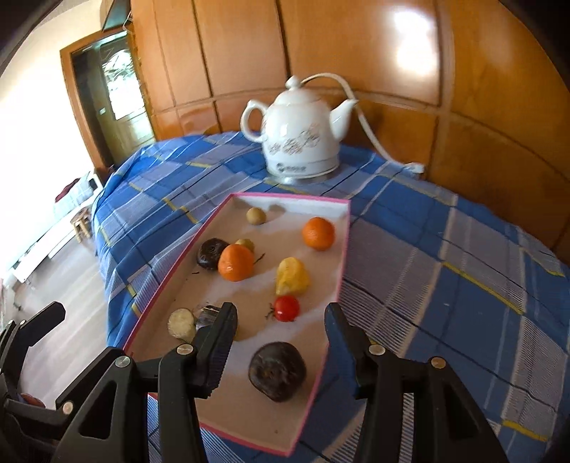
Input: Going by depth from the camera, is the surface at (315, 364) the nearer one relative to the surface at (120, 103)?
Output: yes
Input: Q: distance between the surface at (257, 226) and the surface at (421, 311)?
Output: 0.247m
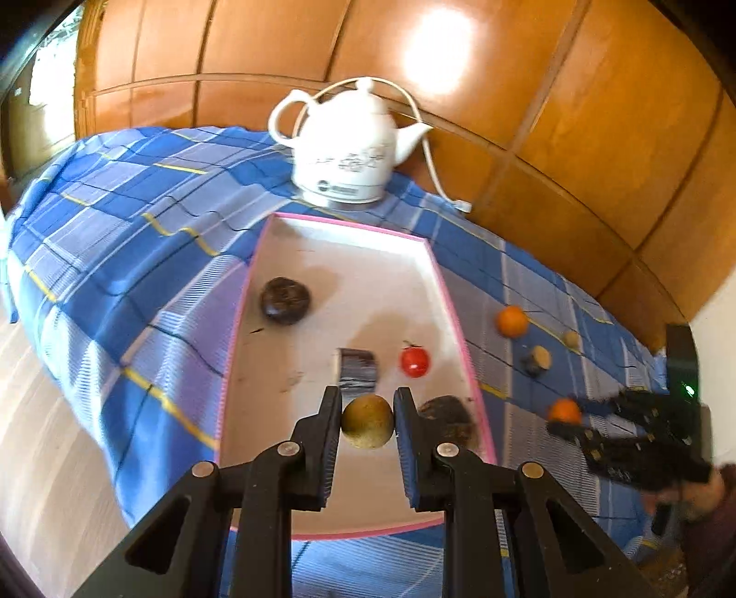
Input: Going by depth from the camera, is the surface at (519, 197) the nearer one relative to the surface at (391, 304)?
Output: no
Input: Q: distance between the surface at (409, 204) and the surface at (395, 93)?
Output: 0.230m
